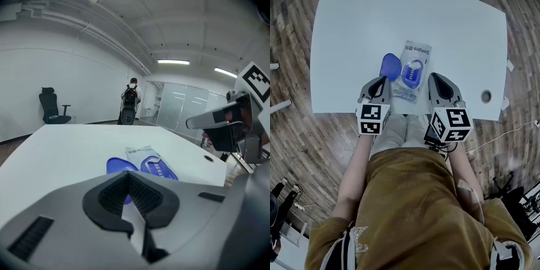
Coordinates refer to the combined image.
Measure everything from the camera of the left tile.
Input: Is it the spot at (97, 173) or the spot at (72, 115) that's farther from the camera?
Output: spot at (72, 115)
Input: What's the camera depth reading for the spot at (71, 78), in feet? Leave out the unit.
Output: 4.6
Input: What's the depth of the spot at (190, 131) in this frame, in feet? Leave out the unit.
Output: 11.6
